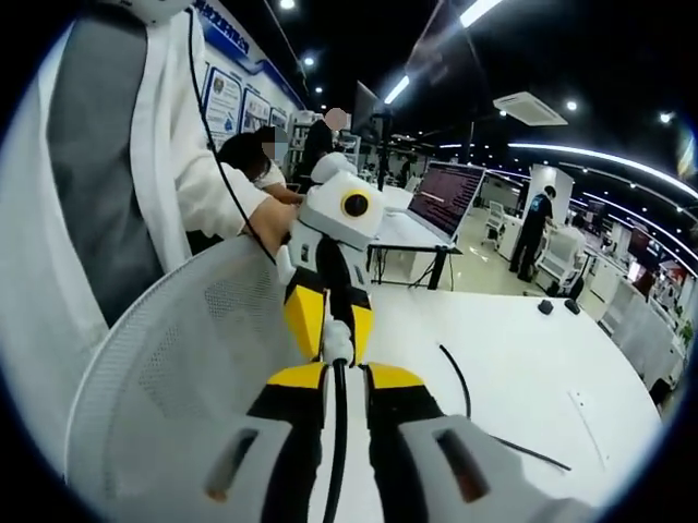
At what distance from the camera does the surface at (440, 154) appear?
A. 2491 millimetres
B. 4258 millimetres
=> B. 4258 millimetres
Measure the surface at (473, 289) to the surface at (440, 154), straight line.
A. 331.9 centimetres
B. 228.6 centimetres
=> A. 331.9 centimetres
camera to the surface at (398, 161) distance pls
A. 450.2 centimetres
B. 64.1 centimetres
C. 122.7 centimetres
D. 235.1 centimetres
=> A. 450.2 centimetres
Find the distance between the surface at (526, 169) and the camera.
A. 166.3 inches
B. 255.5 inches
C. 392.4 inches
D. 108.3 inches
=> A. 166.3 inches
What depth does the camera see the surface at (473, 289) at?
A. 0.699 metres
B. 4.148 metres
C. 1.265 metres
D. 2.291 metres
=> D. 2.291 metres
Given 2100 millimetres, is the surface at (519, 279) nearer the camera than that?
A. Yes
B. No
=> B. No
